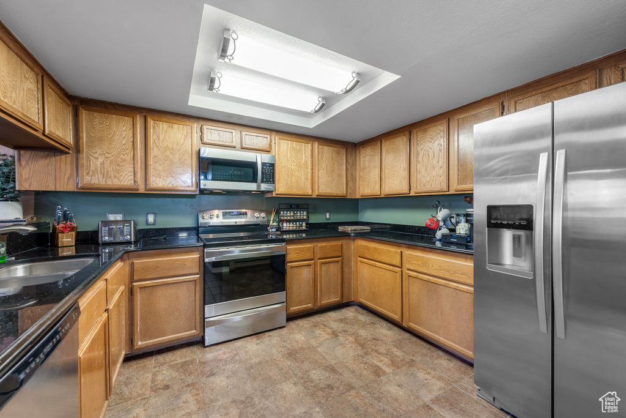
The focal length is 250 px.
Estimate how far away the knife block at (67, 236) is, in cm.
204.7
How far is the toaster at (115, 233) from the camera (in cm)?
223.8
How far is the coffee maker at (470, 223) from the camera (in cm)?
227.1
